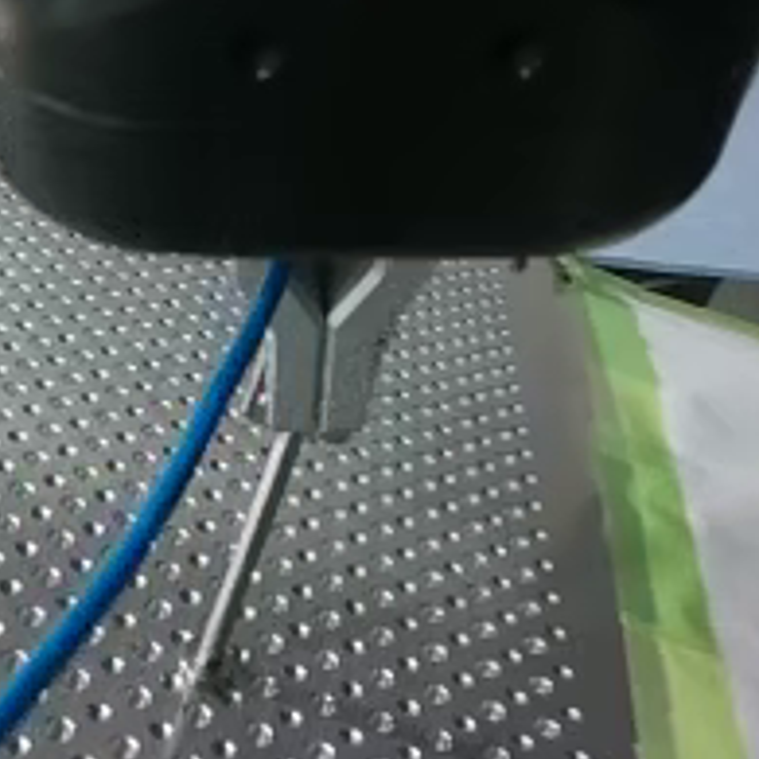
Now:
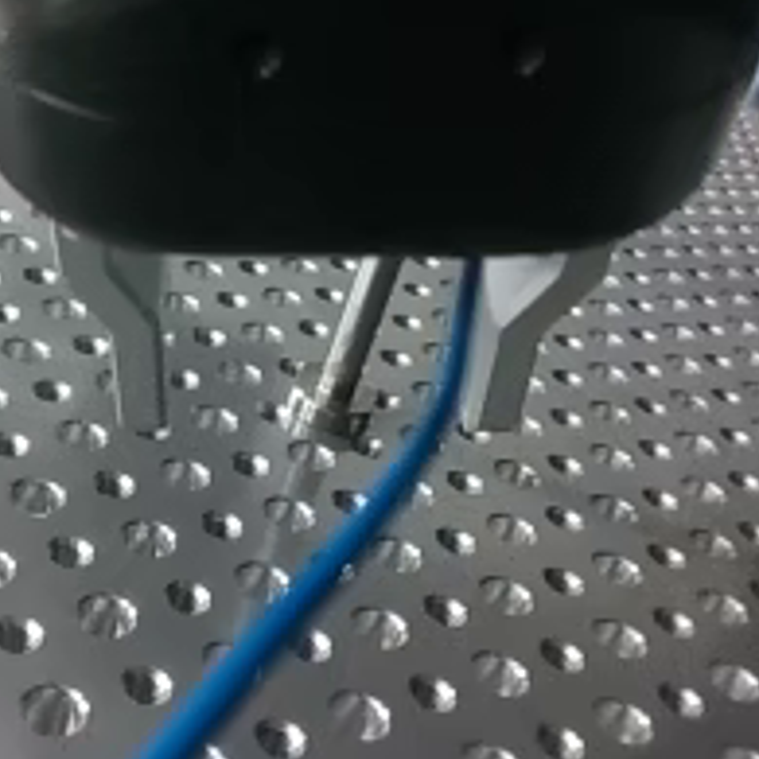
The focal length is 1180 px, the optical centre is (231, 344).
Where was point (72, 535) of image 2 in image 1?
out of view
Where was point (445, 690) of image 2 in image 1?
out of view
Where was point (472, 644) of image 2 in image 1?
out of view
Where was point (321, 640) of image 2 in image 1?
out of view
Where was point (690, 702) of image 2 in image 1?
out of view
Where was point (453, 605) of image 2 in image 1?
out of view
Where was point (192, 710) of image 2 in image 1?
out of view
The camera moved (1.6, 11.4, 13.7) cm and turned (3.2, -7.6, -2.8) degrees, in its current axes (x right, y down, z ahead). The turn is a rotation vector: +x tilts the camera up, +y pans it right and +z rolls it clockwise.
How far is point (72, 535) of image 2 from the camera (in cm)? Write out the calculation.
Same point in image 1: out of view, so can't triangulate
Estimated depth: about 18.9 cm
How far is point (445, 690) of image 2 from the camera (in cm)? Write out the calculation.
Same point in image 1: out of view, so can't triangulate
Estimated depth: about 18.2 cm
